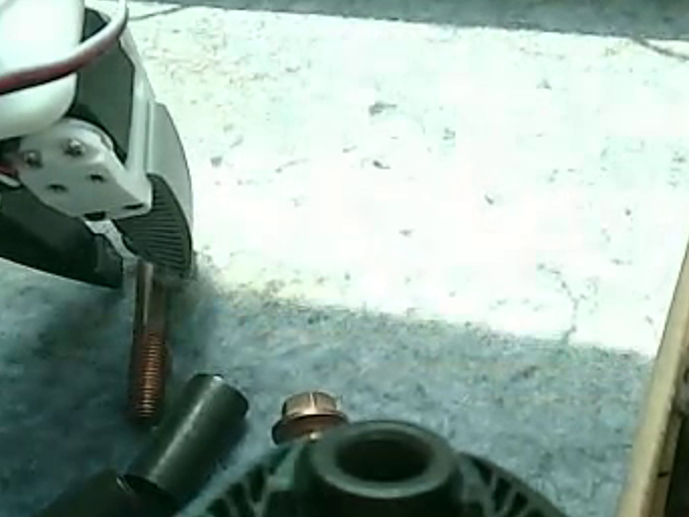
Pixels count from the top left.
The range from the camera to the spot at <317, 397> is 24.1 cm.
The depth gap between the spot at <391, 451> and the farther spot at <671, 431> is 9.3 cm.
Checking the spot at <91, 397> against the spot at <248, 49>, the one with less depth is the spot at <91, 397>.
The depth of the spot at <679, 336> is 19.2 cm.
Measured from the camera, the spot at <625, 236> is 28.1 cm away.
The distance separating the spot at <317, 397> and the spot at <248, 49> is roughly 18.5 cm.
Between the spot at <671, 431> and the spot at <679, 336>, the distance is 3.4 cm.
